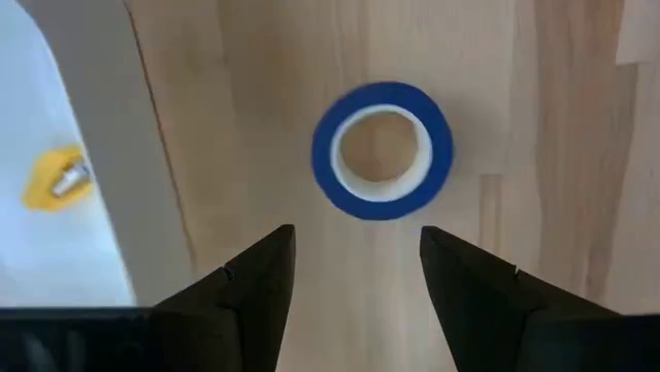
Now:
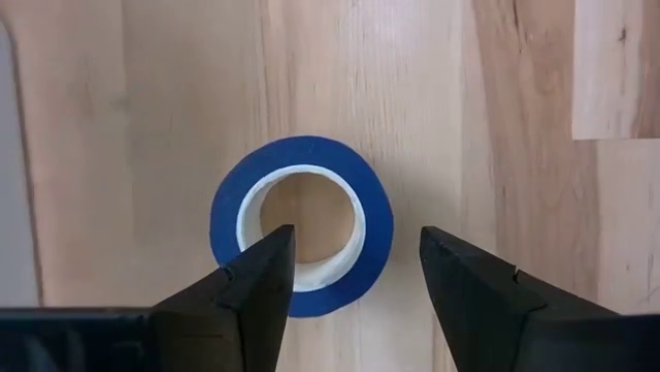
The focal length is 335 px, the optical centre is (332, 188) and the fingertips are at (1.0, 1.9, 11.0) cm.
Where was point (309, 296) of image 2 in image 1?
[386, 205]
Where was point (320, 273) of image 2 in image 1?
[393, 188]
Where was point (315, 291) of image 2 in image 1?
[390, 202]
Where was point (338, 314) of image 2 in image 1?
[406, 217]
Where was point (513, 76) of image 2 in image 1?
[564, 6]
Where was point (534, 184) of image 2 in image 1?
[574, 109]
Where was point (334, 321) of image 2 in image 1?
[402, 222]
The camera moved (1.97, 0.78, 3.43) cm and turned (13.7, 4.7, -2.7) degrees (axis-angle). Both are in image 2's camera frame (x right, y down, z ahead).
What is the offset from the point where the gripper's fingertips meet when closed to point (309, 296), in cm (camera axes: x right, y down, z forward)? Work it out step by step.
In image 1: (386, 205)
Lens distortion: small
With the camera's turn undone = (386, 205) rotated by (-13.7, -4.7, 2.7) degrees = (357, 289)
Disparity in x = 357 - 309 = 48 px
Pixels from centre = 357 - 332 = 25 px
Depth = (focal length * move right - pixels from centre * move ahead) / disparity = (335 * 1.97 - 25 * 3.43) / 48 = (659.95 - 85.75) / 48 = 574.2 / 48 = 12.0 cm
Right of the camera = (x - centre x) * depth / focal length = (309 - 332) * 12.0 / 335 = -0.8 cm
Down from the camera = (y - centre y) * depth / focal length = (296 - 188) * 12.0 / 335 = 3.9 cm
Offset = (right, down, depth) - fingertips = (-0.8, 3.9, 12.0) - (1.0, 1.9, 11.0) = (-1.8, 2.0, 1.0) cm
Would closing now pinch that exact spot? no
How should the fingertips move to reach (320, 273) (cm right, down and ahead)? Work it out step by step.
In image 1: (393, 188)
Lens distortion: small
With the camera's turn undone = (393, 188) rotated by (-13.7, -4.7, 2.7) degrees = (364, 272)
Disparity in x = 364 - 320 = 44 px
Pixels from centre = 364 - 332 = 32 px
Depth = (focal length * move right - pixels from centre * move ahead) / disparity = (335 * 1.97 - 32 * 3.43) / 44 = (659.95 - 109.76) / 44 = 550.19 / 44 = 12.5 cm
Right of the camera = (x - centre x) * depth / focal length = (320 - 332) * 12.5 / 335 = -0.4 cm
Down from the camera = (y - centre y) * depth / focal length = (273 - 188) * 12.5 / 335 = 3.2 cm
Offset = (right, down, depth) - fingertips = (-0.4, 3.2, 12.5) - (1.0, 1.9, 11.0) = (-1.4, 1.3, 1.5) cm
Would closing now pinch that exact spot? maybe
